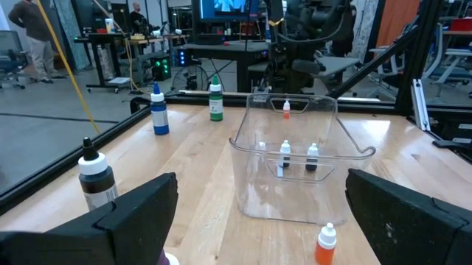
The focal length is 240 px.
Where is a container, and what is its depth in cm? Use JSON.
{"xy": [300, 196], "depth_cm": 27.4}
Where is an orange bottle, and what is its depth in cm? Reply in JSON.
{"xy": [327, 236], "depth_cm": 23.3}
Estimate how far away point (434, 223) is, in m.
0.063
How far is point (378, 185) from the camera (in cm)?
8.4
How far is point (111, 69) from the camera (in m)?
4.056
